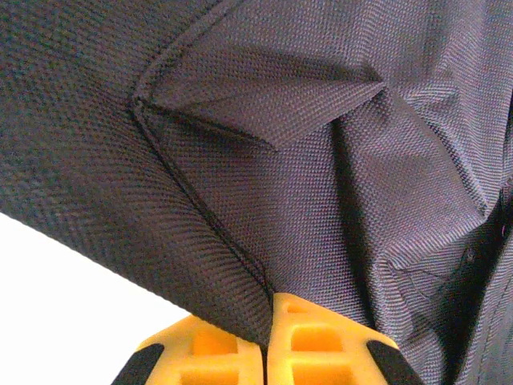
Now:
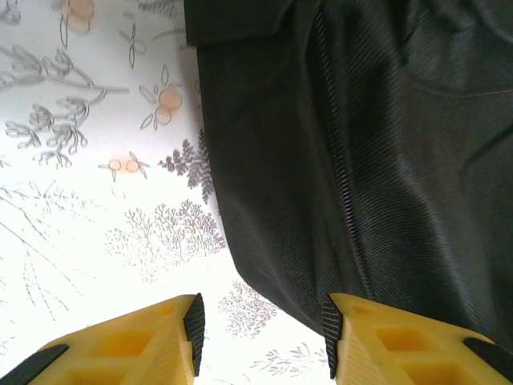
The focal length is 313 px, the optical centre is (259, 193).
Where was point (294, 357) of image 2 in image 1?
out of view
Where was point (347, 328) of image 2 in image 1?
on the gripper
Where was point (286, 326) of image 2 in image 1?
out of view
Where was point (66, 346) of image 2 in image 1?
on the gripper
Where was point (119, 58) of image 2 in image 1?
hidden
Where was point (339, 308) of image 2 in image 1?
on the gripper
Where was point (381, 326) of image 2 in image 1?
on the gripper
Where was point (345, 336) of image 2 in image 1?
on the gripper
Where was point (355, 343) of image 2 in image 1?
on the gripper
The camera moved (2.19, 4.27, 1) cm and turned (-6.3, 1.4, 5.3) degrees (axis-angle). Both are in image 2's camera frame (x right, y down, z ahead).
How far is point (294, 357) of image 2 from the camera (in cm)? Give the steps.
Same point in image 1: out of view, so can't triangulate
Depth ≈ 28.7 cm
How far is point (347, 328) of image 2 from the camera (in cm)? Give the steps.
Same point in image 1: it moves with the camera, so can't triangulate
Depth ≈ 7.3 cm
